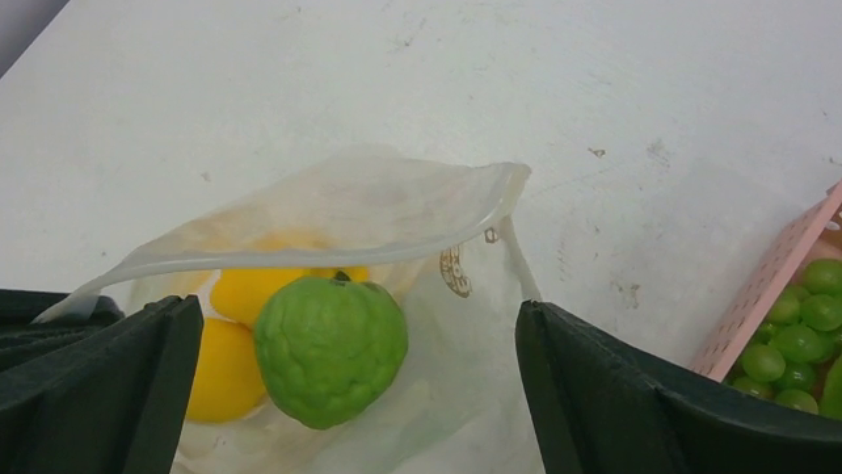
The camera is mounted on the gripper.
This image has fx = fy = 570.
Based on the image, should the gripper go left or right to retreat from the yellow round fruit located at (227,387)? right
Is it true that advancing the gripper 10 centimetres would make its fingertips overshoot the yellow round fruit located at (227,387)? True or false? true
